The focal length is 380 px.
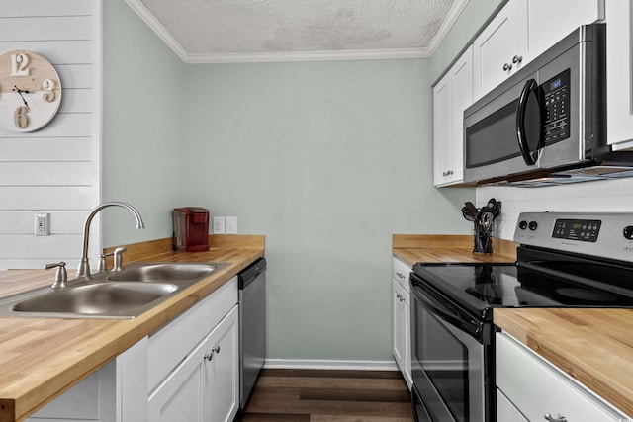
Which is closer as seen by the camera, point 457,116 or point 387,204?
point 457,116

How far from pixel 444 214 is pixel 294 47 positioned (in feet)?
5.40

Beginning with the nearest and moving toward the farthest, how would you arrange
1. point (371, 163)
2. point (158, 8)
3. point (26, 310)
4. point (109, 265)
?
point (26, 310), point (109, 265), point (158, 8), point (371, 163)

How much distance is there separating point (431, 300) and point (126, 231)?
1608 millimetres

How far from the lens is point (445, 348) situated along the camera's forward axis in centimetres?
144

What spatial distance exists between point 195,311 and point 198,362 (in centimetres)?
22

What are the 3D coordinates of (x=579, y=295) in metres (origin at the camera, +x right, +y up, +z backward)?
(0.84, -0.27, -1.22)

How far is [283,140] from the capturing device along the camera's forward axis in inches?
113

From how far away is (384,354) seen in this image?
283 cm

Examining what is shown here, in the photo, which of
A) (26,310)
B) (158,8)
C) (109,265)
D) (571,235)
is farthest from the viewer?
(158,8)

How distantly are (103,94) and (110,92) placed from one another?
8cm

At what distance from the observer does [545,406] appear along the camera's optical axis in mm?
817

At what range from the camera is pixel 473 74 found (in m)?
2.04

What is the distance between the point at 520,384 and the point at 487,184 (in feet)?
4.90

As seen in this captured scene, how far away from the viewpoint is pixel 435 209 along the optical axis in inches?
112

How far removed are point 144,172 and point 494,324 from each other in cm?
202

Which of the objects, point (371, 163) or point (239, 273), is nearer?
point (239, 273)

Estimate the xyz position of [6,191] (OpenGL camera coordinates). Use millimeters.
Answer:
(-1475, 94, -1814)

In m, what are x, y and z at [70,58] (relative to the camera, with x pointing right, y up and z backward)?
(-1.16, 0.72, -1.80)

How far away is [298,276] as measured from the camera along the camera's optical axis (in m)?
2.87

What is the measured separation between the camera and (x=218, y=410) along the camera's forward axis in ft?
5.76

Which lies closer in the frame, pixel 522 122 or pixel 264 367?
pixel 522 122

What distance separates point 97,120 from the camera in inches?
71.0
